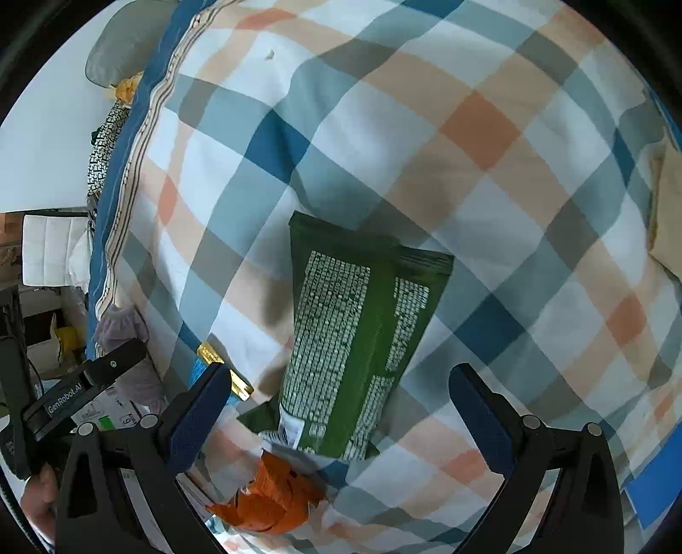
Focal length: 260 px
Q: What's the distance to the spot at 145,401 from the camera position? I need it in cm. Number only.
A: 17
Q: Tell me the distance between the spot at 178,145 and the spot at 481,357. I need it in cm. Number only.
A: 19
Q: The spot at 178,145 is less than 8.4 centimetres from camera, true?
A: no
Q: The spot at 202,477 is how far from the camera? I need it in cm. Number only.
A: 18
Q: Depth estimate for the spot at 241,305, please. I need it in cm. Number only.
A: 12
Q: The spot at 548,306 from the spot at 400,223, distance? I need it in cm. Number only.
A: 8
